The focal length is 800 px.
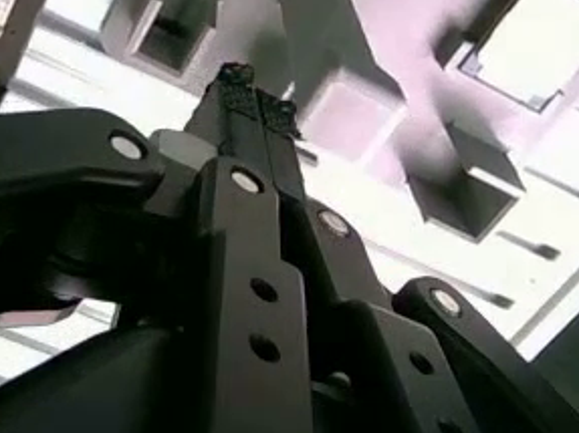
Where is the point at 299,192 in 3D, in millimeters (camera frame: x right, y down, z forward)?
(1, -4, 131)

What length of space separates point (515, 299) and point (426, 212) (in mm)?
119

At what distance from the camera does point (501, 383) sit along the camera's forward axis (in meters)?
0.111

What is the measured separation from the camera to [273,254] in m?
0.104

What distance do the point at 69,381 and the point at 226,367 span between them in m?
0.015

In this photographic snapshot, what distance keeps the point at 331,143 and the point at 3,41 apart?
0.182 metres

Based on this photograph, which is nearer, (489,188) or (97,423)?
(97,423)

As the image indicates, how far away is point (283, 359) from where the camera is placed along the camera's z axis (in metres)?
0.084

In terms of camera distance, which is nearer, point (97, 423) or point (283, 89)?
point (97, 423)

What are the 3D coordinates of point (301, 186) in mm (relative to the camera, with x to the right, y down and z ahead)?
(2, -5, 134)

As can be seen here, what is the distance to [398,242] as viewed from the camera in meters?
0.453

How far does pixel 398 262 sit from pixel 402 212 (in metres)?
0.034

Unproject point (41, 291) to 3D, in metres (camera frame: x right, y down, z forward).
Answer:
(-0.033, 0.010, 0.105)

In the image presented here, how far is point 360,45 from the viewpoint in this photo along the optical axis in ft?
0.847

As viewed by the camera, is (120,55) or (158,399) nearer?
(158,399)

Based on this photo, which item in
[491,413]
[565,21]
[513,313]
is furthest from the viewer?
[513,313]

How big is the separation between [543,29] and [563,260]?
0.507 feet

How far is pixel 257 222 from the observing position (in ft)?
0.357

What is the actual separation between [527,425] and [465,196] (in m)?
0.320

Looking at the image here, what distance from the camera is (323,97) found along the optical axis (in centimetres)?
23.6

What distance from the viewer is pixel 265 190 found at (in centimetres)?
12.0

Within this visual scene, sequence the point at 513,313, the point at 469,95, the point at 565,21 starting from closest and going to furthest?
the point at 565,21 < the point at 469,95 < the point at 513,313

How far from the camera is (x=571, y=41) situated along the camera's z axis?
1.209 ft
